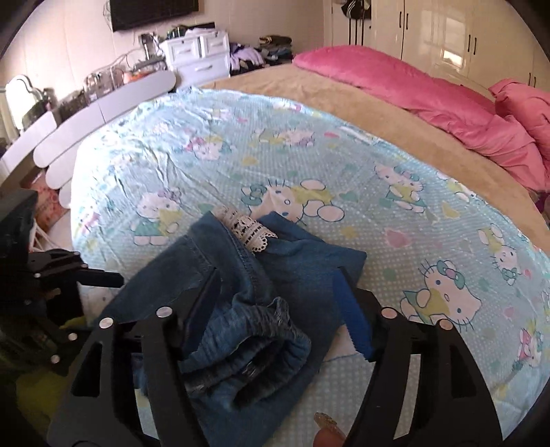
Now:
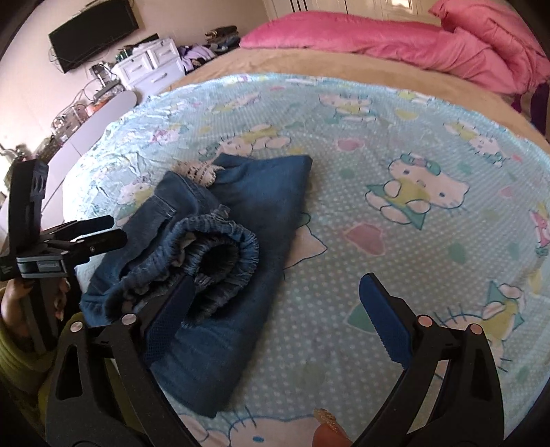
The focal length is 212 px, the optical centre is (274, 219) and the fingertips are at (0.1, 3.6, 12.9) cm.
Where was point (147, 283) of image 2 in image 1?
[195, 371]
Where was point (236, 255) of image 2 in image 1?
[282, 345]
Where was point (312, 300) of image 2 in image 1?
[338, 392]
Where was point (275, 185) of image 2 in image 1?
[330, 279]
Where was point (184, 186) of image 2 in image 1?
[232, 248]
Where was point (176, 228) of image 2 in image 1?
[236, 324]
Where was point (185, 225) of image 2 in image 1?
[251, 329]
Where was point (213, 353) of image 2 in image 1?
[248, 428]
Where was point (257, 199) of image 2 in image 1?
[308, 289]
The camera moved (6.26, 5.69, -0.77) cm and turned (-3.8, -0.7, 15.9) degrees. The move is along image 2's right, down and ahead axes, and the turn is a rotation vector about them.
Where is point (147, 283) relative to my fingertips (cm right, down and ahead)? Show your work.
Same point in image 1: (195, 371)
Lens distortion: too large to triangulate
Estimated depth ≈ 12.3 cm
Right of the camera ≈ -8.8 cm
Down from the camera ≈ 4.5 cm
From the fingertips = (right, down, depth) - fingertips = (-8.8, 4.5, 12.3) - (0.1, 3.6, 12.9) = (-8.9, 0.9, -0.6) cm
Would closing now pinch that exact spot? no
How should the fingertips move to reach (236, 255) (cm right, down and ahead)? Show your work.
Same point in image 1: (282, 345)
Lens distortion: too large to triangulate
Estimated depth ≈ 15.1 cm
Right of the camera = (x - centre x) × depth / focal length = (236 - 274) × 15.1 / 212 = -2.7 cm
Down from the camera = (y - centre y) × depth / focal length = (255 - 219) × 15.1 / 212 = 2.6 cm
From the fingertips = (right, down, depth) - fingertips = (-2.7, 2.6, 15.1) - (0.1, 3.6, 12.9) = (-2.8, -1.0, 2.2) cm
Would closing now pinch that exact spot? no
